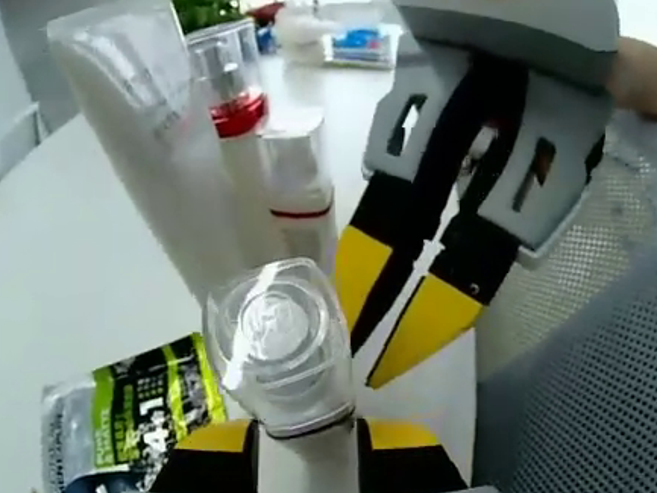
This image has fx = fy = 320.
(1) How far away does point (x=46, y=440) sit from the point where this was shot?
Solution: Depth: 129 mm.
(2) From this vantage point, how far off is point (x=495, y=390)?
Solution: The camera is 156 mm from point (x=495, y=390).
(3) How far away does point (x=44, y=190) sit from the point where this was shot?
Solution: Around 414 mm.
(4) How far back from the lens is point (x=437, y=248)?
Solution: About 234 mm.
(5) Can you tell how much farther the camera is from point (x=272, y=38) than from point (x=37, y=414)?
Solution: Point (x=272, y=38) sits 697 mm further back.
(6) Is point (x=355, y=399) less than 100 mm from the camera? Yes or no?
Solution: No
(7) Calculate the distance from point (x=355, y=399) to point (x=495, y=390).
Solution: Approximately 84 mm.
